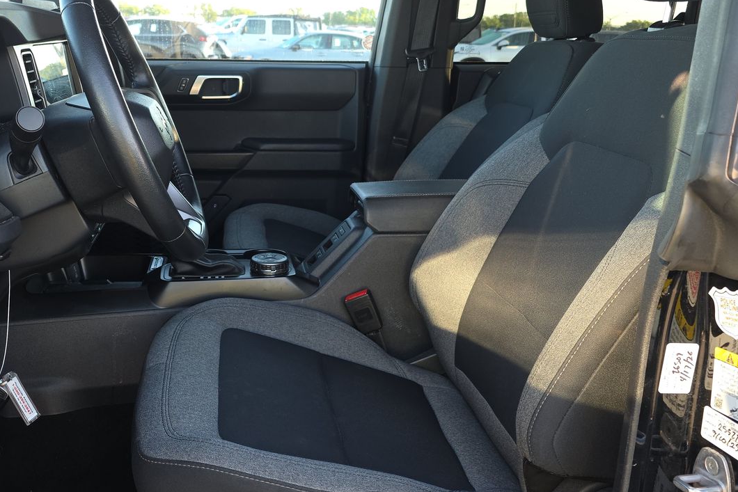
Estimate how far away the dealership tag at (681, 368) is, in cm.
65.8
